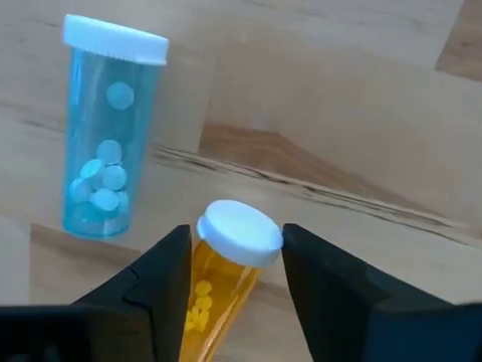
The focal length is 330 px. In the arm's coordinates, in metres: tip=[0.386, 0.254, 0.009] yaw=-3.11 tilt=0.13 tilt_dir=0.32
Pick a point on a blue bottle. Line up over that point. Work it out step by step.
Blue bottle: pixel (106, 136)
Going straight down, the gripper lands at: (242, 236)
Offset right in the picture: about -0.044 m
Offset up in the picture: about 0.032 m
Picture right, in the arm's axes = (cos(yaw), sin(yaw)) = (cos(-3.11), sin(-3.11)) = (-1.000, -0.032)
Picture up, in the arm's axes = (-sin(yaw), cos(yaw)) = (0.032, -1.000)
Move = offset right * picture right + offset up * picture up = -0.044 * (-1.000, -0.032) + 0.032 * (0.032, -1.000) = (0.045, -0.031) m
Target = tip + move = (0.386, 0.254) + (0.045, -0.031) = (0.431, 0.223) m
Distance to move = sqrt(0.045^2 + (-0.031)^2) = 0.055 m
Lined up before the move (within 0.02 m)? 0.055 >= 0.02, so no
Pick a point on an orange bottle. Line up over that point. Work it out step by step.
Orange bottle: pixel (220, 277)
Going straight down, the gripper lands at: (242, 236)
Offset right in the picture: about -0.006 m
Offset up in the picture: about -0.014 m
Picture right, in the arm's axes = (cos(yaw), sin(yaw)) = (cos(-3.11), sin(-3.11)) = (-1.000, -0.032)
Picture up, in the arm's axes = (-sin(yaw), cos(yaw)) = (0.032, -1.000)
Move = offset right * picture right + offset up * picture up = -0.006 * (-1.000, -0.032) + (-0.014) * (0.032, -1.000) = (0.006, 0.014) m
Target = tip + move = (0.386, 0.254) + (0.006, 0.014) = (0.392, 0.268) m
Distance to move = sqrt(0.006^2 + 0.014^2) = 0.015 m
Lined up before the move (within 0.02 m)? 0.015 < 0.02, so yes
